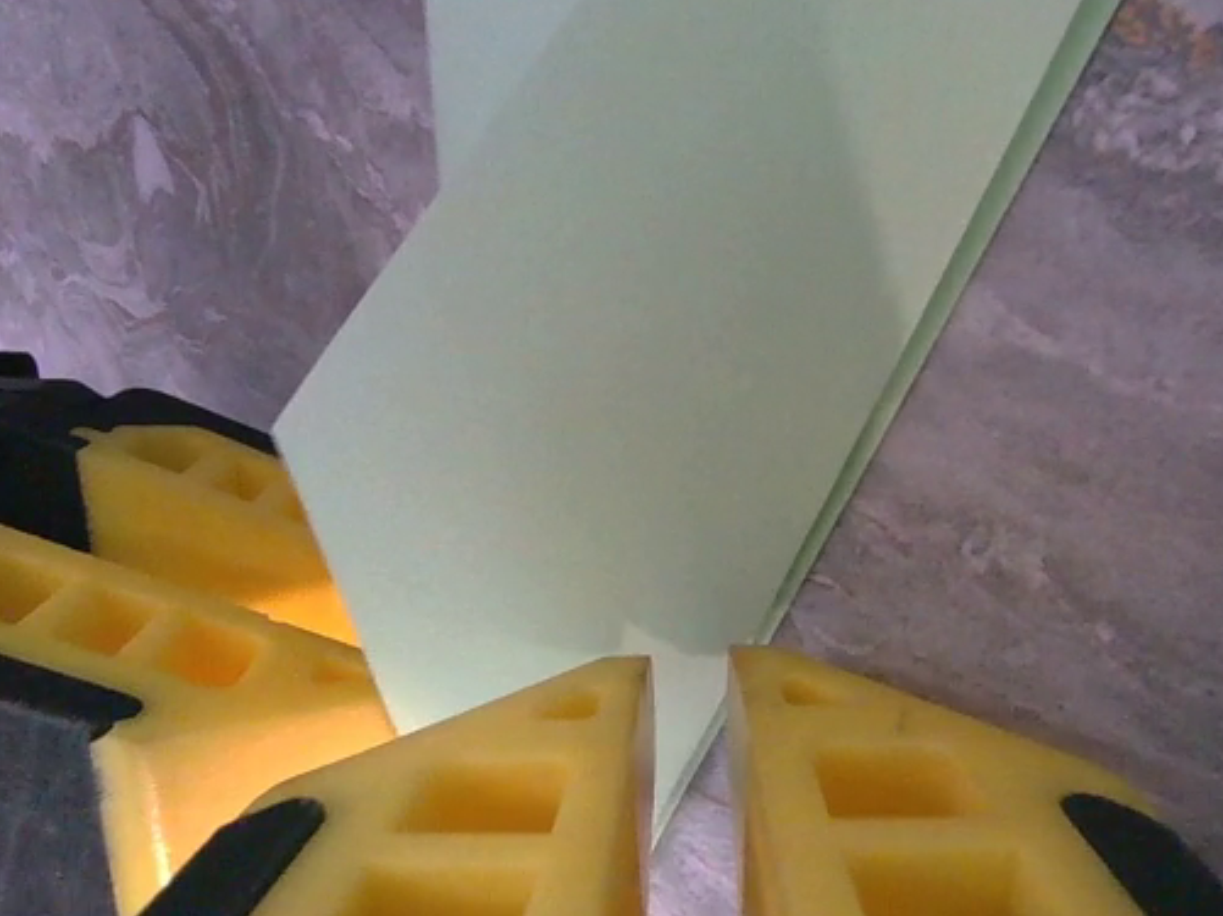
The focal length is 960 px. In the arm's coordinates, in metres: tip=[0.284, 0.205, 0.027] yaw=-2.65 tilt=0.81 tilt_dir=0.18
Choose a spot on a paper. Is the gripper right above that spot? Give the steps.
Paper: pixel (589, 426)
Spot straight below the gripper: (766, 651)
Error right in the picture ≈ -0.024 m
Error up in the picture ≈ 0.021 m
Picture right, in the arm's axes = (cos(yaw), sin(yaw)) = (cos(-2.65), sin(-2.65)) = (-0.882, -0.472)
Picture up, in the arm's axes = (-sin(yaw), cos(yaw)) = (0.472, -0.882)
Move = error right × picture right + error up × picture up = -0.024 × (-0.882, -0.472) + 0.021 × (0.472, -0.882) = (0.031, -0.007) m
Goal = tip + move = (0.284, 0.205) + (0.031, -0.007) = (0.315, 0.198) m
Distance to move = √(0.031² + (-0.007)²) = 0.032 m
Lined up (within 0.02 m)? 0.032 ≥ 0.02, so no
